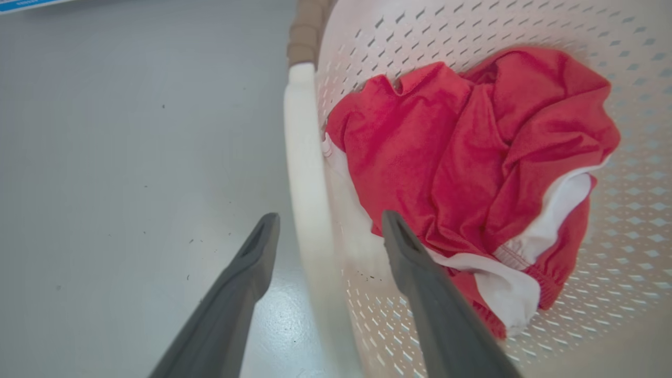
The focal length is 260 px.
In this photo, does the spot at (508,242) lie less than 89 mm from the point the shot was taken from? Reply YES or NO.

NO

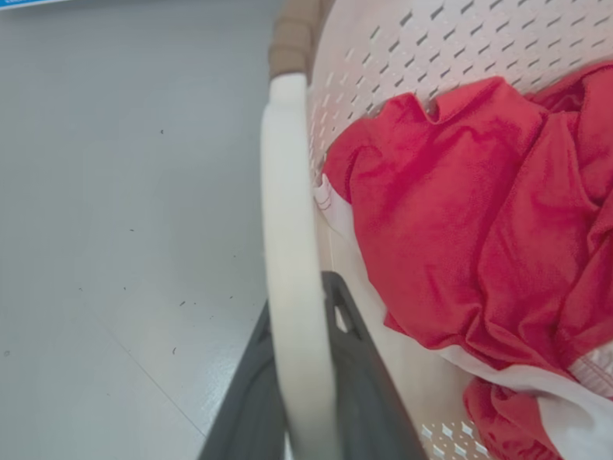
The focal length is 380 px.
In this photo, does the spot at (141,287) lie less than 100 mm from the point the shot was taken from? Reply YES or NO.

NO

